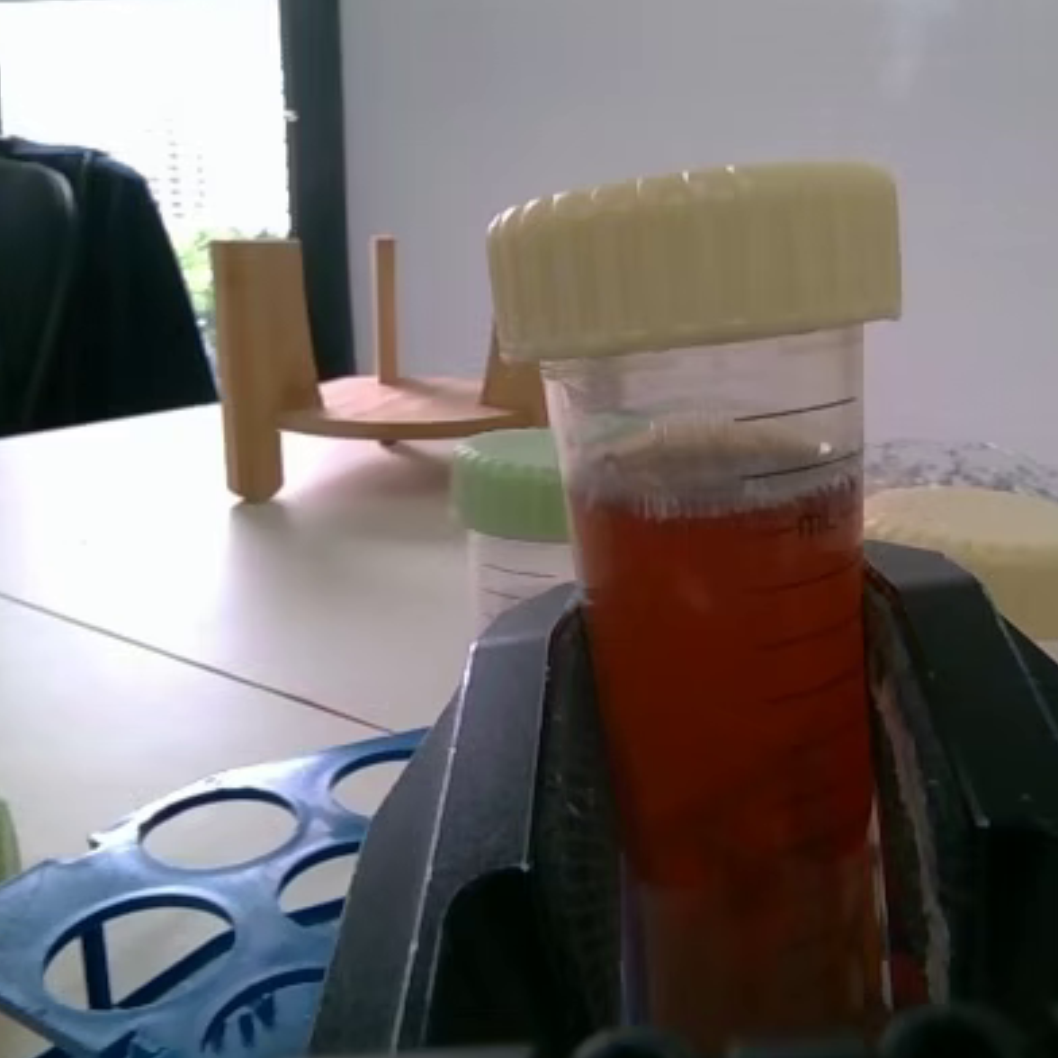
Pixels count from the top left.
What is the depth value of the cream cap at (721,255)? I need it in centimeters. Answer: 7.2 centimeters
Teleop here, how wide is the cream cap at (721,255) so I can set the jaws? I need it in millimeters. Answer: 11 millimeters
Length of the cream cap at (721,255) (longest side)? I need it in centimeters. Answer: 3.0 centimeters
